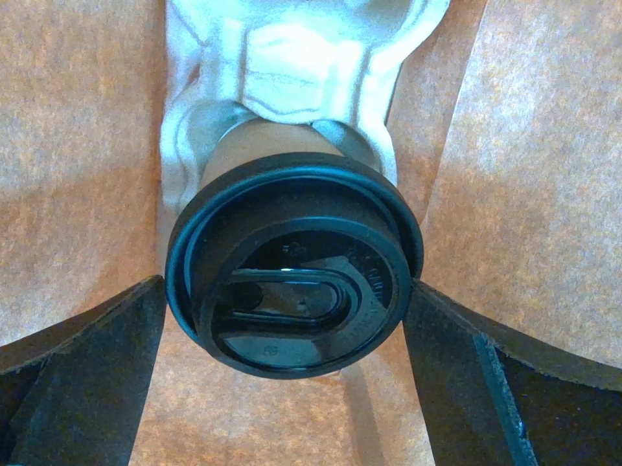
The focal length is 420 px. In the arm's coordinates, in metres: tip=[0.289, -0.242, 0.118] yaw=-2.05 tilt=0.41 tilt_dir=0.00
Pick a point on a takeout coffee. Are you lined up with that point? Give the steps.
Takeout coffee: pixel (294, 281)
Spot straight below the gripper: (283, 290)
Error right in the picture ≈ 0.006 m
Error up in the picture ≈ 0.014 m
Picture right, in the arm's axes = (cos(yaw), sin(yaw)) = (cos(-2.05), sin(-2.05)) = (-0.461, -0.887)
Picture up, in the arm's axes = (-sin(yaw), cos(yaw)) = (0.887, -0.461)
Move = error right × picture right + error up × picture up = 0.006 × (-0.461, -0.887) + 0.014 × (0.887, -0.461) = (0.010, -0.012) m
Goal = tip + move = (0.289, -0.242) + (0.010, -0.012) = (0.299, -0.254) m
Length of the move = √(0.010² + (-0.012)²) = 0.016 m
Lined up (within 0.02 m)? 0.016 < 0.02, so yes
